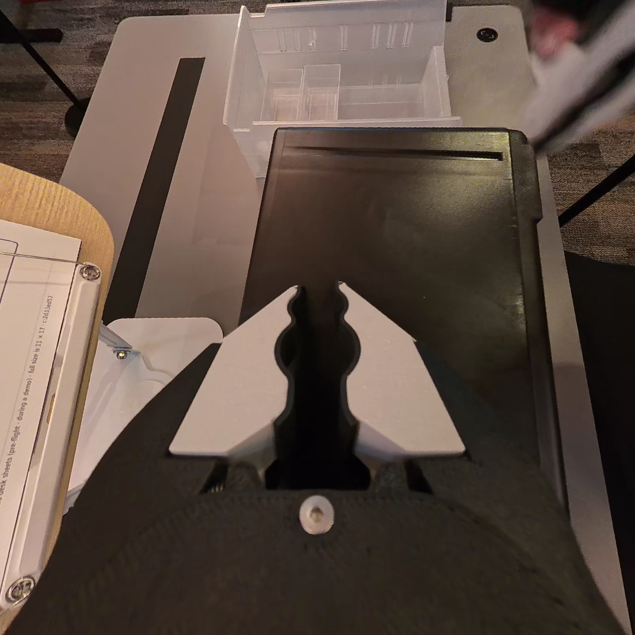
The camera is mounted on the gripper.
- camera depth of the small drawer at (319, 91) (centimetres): 47.5
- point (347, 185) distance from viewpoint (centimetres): 17.2
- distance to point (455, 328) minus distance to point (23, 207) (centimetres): -6.6
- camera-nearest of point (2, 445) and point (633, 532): point (2, 445)
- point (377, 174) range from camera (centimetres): 17.2
